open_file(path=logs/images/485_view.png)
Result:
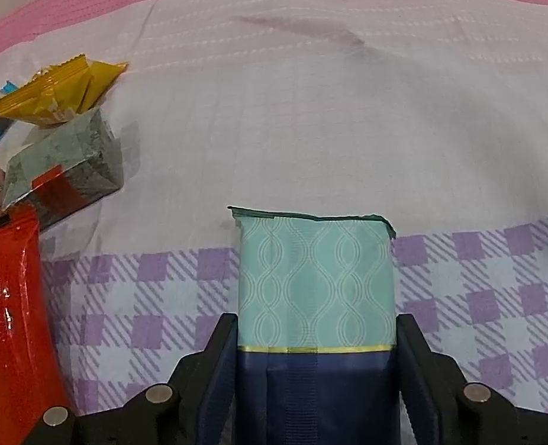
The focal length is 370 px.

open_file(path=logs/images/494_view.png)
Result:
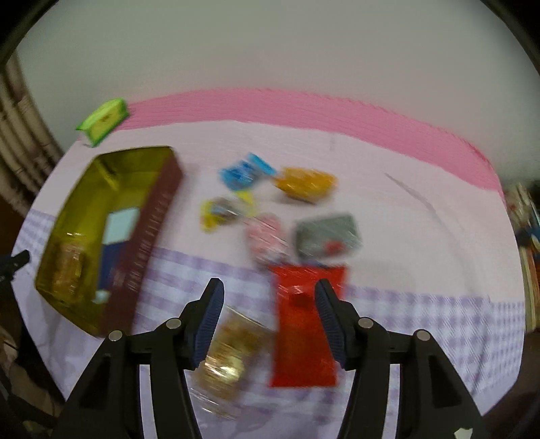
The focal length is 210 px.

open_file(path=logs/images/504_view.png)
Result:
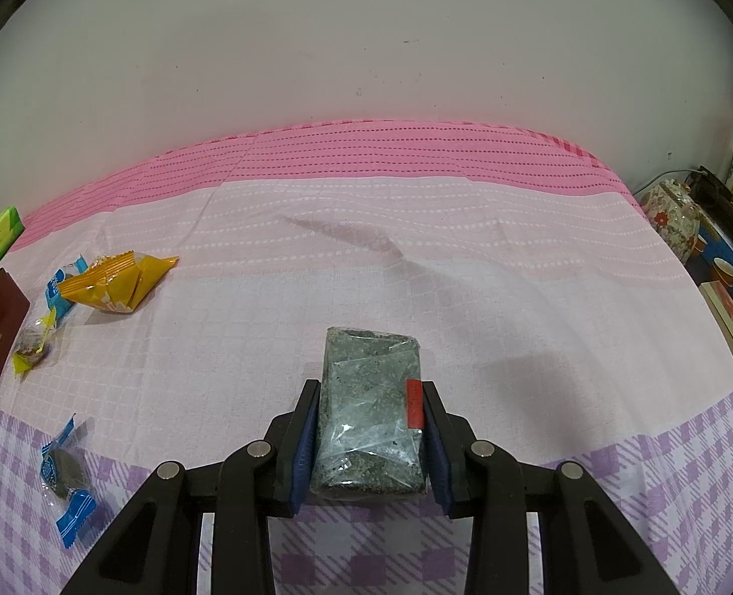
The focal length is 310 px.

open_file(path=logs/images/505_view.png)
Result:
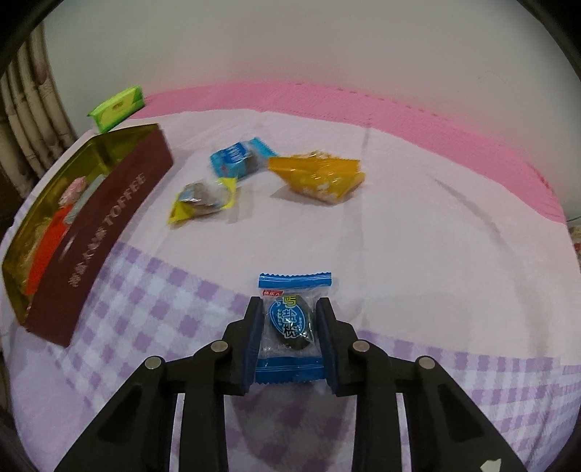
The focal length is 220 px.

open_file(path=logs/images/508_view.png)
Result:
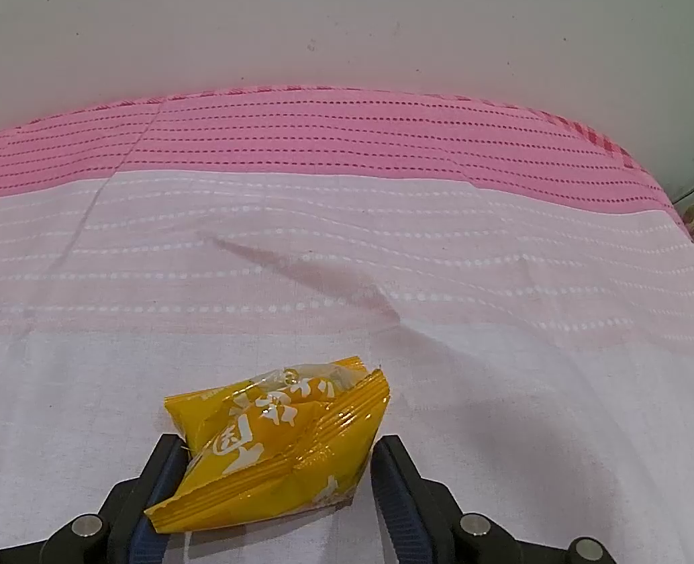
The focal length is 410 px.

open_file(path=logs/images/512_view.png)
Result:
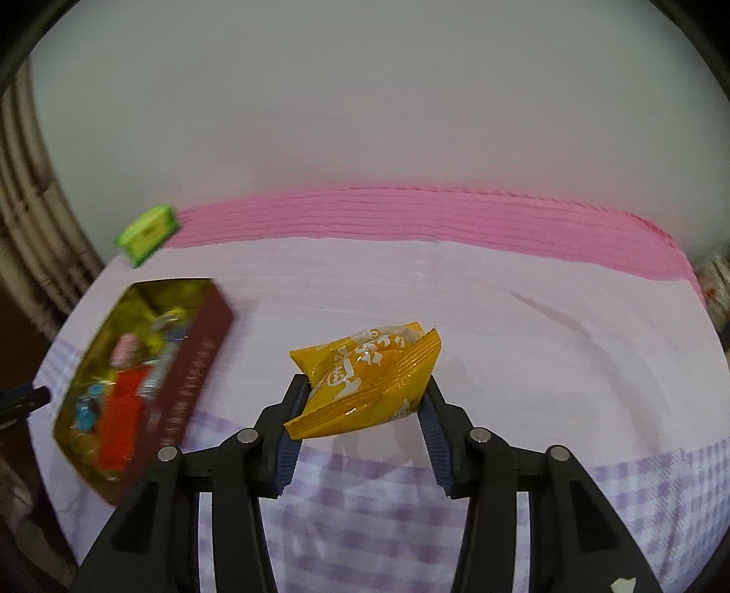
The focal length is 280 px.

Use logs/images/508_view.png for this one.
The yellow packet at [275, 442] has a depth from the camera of 8.7 cm.
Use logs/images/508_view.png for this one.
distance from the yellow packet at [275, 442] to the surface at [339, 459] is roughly 1.6 cm
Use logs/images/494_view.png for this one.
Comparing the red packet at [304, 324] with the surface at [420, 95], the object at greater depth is the surface at [420, 95].
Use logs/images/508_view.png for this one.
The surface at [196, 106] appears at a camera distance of 31.0 cm.
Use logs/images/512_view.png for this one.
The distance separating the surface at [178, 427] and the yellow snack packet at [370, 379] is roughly 19.7 cm.
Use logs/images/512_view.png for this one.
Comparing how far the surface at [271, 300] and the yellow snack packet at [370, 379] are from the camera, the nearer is the yellow snack packet at [370, 379].
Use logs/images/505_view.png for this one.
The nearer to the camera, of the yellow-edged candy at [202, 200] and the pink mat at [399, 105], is the yellow-edged candy.
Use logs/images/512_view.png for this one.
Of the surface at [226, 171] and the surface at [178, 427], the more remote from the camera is the surface at [226, 171].
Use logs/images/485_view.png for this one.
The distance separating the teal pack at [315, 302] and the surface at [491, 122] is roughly 12.9 cm.
